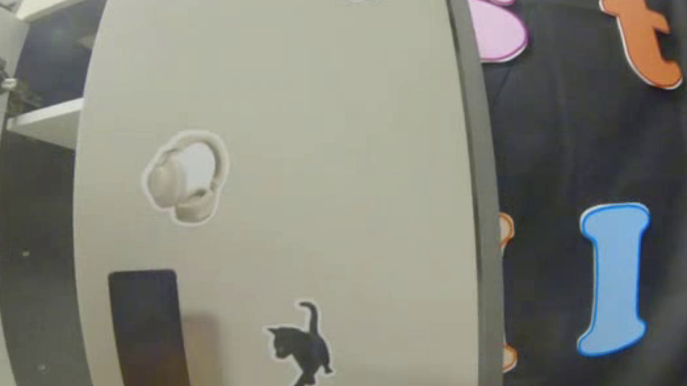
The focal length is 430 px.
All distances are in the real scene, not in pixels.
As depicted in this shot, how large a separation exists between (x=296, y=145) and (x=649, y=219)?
2.351 feet

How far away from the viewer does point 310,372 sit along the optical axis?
23.3cm

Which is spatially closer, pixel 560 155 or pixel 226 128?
pixel 226 128

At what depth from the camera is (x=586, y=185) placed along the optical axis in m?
0.650

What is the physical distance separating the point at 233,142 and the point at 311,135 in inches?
1.93

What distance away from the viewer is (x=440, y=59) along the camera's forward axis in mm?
308

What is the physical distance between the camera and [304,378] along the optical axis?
231mm

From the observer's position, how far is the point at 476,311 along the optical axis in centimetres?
28.6

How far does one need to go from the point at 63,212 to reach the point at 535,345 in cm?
78.5

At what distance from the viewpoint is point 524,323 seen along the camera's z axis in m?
0.635

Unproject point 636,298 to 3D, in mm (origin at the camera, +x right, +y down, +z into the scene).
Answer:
(546, 209, 622)

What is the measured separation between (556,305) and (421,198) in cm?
51.6

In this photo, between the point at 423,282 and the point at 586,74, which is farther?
the point at 586,74

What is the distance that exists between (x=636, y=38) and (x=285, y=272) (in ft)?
2.971

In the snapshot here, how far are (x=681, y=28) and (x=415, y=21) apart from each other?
0.885m

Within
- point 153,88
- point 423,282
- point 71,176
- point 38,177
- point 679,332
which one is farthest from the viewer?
point 679,332

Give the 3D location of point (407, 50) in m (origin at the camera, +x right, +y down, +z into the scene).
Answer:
(0.046, -0.122, 0.296)

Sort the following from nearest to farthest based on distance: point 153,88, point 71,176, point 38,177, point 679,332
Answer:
point 153,88 < point 38,177 < point 71,176 < point 679,332

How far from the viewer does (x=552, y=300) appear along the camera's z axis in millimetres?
635

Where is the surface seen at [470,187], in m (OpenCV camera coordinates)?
(0.093, -0.006, 0.299)

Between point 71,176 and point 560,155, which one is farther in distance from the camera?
point 560,155

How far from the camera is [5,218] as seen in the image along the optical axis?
14.86 inches

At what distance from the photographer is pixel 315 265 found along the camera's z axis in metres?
0.246
